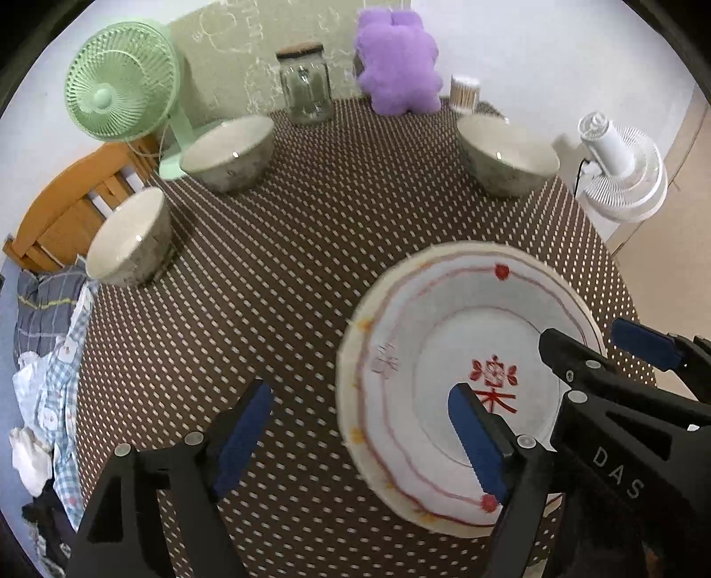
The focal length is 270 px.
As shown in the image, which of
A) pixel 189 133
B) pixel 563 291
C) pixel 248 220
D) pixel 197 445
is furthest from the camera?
pixel 189 133

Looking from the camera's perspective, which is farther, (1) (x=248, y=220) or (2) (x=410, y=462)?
(1) (x=248, y=220)

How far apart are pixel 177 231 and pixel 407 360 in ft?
1.03

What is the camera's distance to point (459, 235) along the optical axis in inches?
9.81

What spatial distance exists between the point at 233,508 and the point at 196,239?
0.28 metres

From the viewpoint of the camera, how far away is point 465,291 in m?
0.18

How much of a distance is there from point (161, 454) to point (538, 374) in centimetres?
21.6

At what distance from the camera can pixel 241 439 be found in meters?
0.08

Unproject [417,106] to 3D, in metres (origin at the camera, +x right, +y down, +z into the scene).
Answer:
(0.099, -0.335, 0.353)

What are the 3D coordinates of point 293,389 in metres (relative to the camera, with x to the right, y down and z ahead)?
(-0.049, 0.061, 0.196)

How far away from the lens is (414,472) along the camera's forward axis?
12.3 cm

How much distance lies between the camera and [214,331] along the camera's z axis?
0.22m

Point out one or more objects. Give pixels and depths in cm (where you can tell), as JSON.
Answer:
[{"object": "glass jar", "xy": [307, 85]}, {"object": "purple plush", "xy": [398, 62]}, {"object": "brown dotted tablecloth", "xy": [289, 267], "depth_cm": 24.3}, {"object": "white fan", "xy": [622, 174]}, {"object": "toothpick holder", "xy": [465, 91], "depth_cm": 33.3}, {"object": "cream plate", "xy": [449, 249], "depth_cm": 19.1}]

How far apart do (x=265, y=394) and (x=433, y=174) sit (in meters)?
0.30

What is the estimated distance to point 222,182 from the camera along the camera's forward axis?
25.5cm

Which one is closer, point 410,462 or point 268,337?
point 410,462

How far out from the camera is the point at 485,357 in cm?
17.0

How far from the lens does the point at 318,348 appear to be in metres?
0.21
